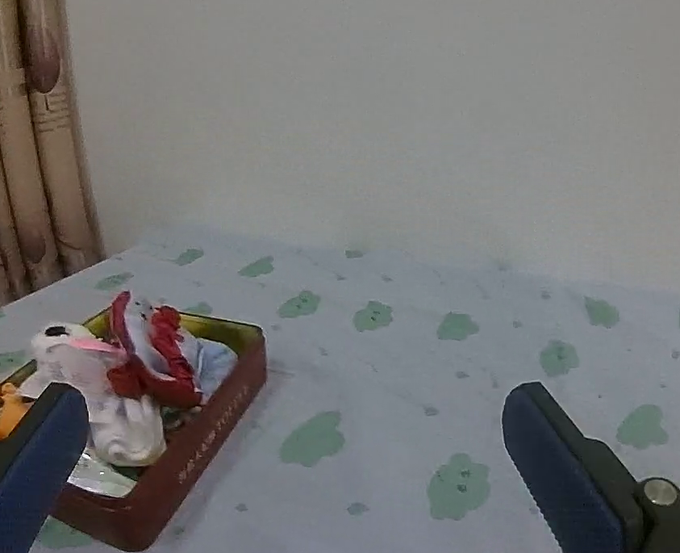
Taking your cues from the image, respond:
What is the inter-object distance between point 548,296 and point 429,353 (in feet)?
0.644

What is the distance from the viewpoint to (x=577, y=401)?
15.70 inches

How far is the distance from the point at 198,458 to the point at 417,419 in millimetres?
178

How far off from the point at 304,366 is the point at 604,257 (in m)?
0.407

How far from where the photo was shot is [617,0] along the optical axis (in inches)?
17.72

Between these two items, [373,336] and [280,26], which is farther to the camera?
[280,26]

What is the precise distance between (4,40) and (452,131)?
0.825 meters

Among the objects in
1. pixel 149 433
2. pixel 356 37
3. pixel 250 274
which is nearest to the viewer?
pixel 149 433

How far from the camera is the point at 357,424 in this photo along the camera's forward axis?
39.5 cm

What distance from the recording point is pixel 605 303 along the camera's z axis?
54.7 cm

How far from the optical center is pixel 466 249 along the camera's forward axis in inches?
26.00

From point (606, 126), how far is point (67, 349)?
1.991 ft

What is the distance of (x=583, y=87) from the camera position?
51.3cm

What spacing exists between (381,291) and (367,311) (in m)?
0.049

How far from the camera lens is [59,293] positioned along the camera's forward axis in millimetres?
618

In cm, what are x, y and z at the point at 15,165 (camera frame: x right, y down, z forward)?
(-62.6, -20.9, 79.8)

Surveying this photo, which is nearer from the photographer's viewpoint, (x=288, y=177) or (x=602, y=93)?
(x=602, y=93)

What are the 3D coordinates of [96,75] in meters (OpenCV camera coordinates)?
(-0.466, -0.385, 0.819)

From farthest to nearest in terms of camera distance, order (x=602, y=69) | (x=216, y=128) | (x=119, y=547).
(x=216, y=128) > (x=602, y=69) > (x=119, y=547)

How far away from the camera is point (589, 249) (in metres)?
0.587

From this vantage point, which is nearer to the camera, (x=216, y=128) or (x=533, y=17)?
(x=533, y=17)

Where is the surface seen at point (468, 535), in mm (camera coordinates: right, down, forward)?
(85, 168, 284)

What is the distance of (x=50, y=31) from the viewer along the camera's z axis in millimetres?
774
